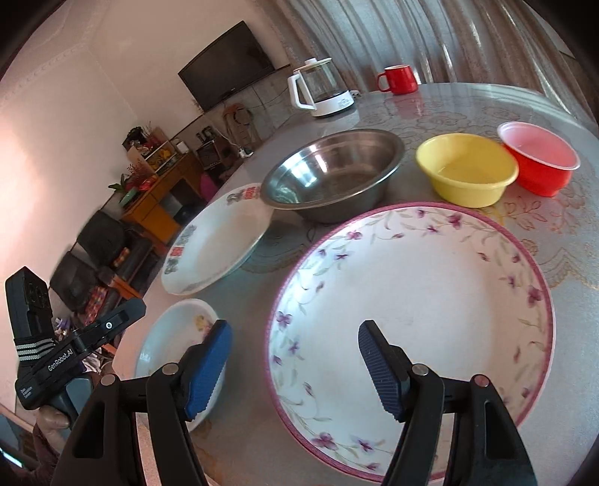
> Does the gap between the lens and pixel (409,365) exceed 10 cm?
No
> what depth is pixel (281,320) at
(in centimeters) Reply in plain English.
The camera sees pixel (281,320) at a depth of 17.2 cm.
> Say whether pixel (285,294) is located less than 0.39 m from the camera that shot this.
Yes
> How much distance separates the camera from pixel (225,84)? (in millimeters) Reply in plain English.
Seen from the camera, pixel (225,84) lies at a depth of 1678 mm.
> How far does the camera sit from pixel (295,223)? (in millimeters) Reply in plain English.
The camera sees pixel (295,223) at a depth of 288 mm.
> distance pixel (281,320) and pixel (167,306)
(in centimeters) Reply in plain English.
Straight-line distance, pixel (281,320) to pixel (167,306): 23.0 cm.
